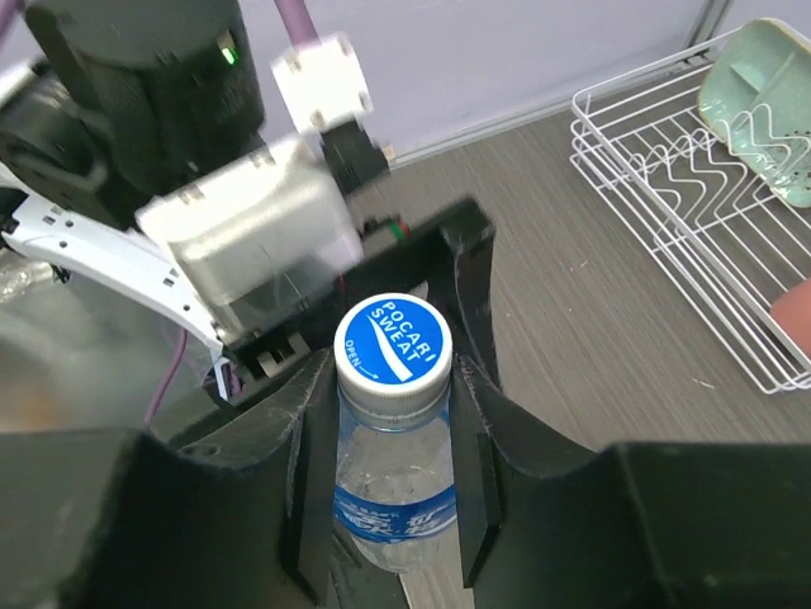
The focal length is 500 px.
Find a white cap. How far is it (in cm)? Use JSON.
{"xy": [393, 339], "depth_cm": 12.3}
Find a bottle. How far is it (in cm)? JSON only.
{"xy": [395, 494], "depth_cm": 14.9}
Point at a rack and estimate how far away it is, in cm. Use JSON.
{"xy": [722, 235], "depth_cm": 60.1}
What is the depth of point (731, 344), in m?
0.545
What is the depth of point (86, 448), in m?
0.034
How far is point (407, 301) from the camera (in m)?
0.130
